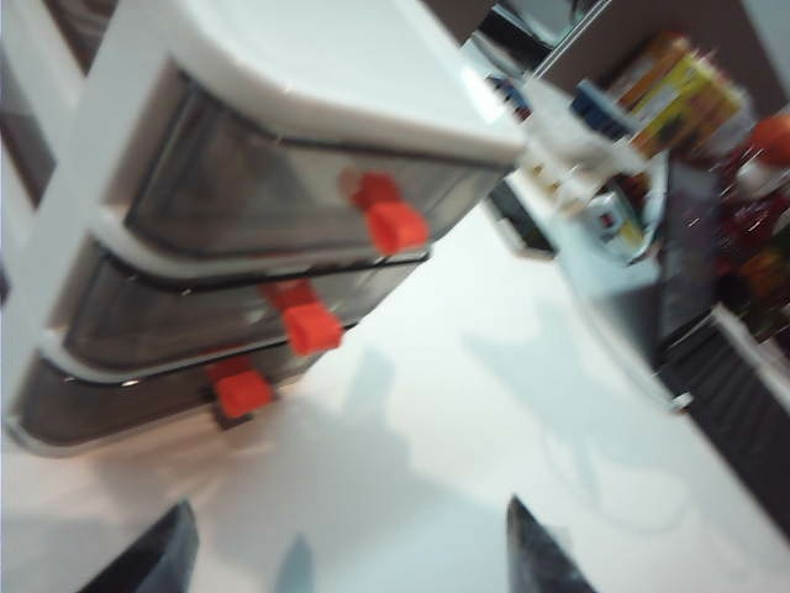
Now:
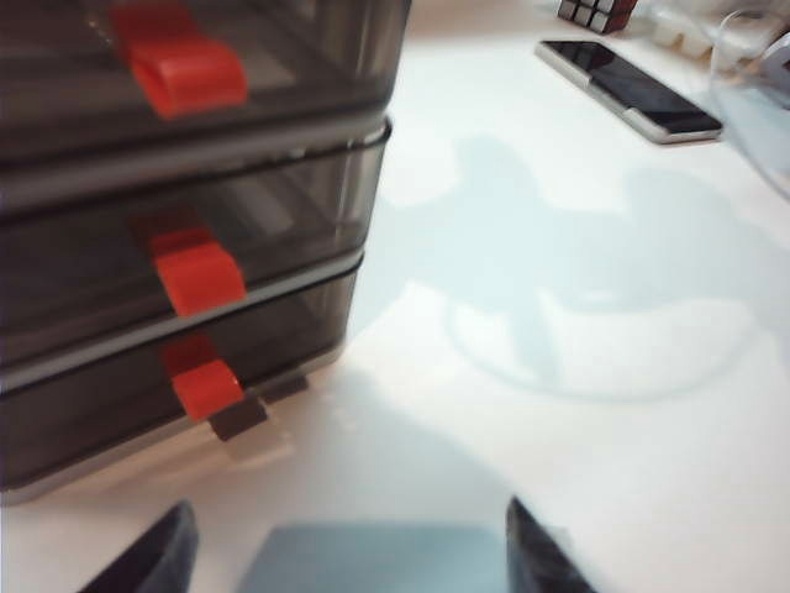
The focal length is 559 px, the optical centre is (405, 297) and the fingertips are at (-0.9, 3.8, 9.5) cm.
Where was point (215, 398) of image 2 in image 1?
[249, 401]
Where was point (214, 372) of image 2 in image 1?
[249, 382]
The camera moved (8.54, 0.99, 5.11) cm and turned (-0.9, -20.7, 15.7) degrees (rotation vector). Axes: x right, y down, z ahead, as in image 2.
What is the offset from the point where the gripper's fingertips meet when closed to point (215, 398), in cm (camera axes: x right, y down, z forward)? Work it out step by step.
Match in image 1: (249, 401)
Lens distortion: small
Without the rotation = (249, 401) rotated by (0.9, 20.7, -15.7) degrees = (484, 400)
Disparity in x = 484 - 215 = 269 px
Pixels from centre = 484 - 405 = 79 px
Depth = (focal length * move right - pixels from centre * move ahead) / disparity = (559 * 8.54 - 79 * 5.11) / 269 = (4773.86 - 403.69) / 269 = 4370.17 / 269 = 16.2 cm
Right of the camera = (x - centre x) * depth / focal length = (215 - 405) * 16.2 / 559 = -5.5 cm
Down from the camera = (y - centre y) * depth / focal length = (398 - 297) * 16.2 / 559 = 2.9 cm
Offset = (right, down, depth) - fingertips = (-5.5, 2.9, 16.2) - (-0.9, 3.8, 9.5) = (-4.6, -0.9, 6.7) cm
Between the fingers? no
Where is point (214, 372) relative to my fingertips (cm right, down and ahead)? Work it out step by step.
Match in image 1: (249, 382)
Lens distortion: small
Without the rotation = (249, 382) rotated by (0.9, 20.7, -15.7) degrees = (479, 382)
Disparity in x = 479 - 214 = 265 px
Pixels from centre = 479 - 405 = 74 px
Depth = (focal length * move right - pixels from centre * move ahead) / disparity = (559 * 8.54 - 74 * 5.11) / 265 = (4773.86 - 378.14) / 265 = 4395.72 / 265 = 16.6 cm
Right of the camera = (x - centre x) * depth / focal length = (214 - 405) * 16.6 / 559 = -5.7 cm
Down from the camera = (y - centre y) * depth / focal length = (372 - 297) * 16.6 / 559 = 2.2 cm
Offset = (right, down, depth) - fingertips = (-5.7, 2.2, 16.6) - (-0.9, 3.8, 9.5) = (-4.8, -1.6, 7.1) cm
Between the fingers? no
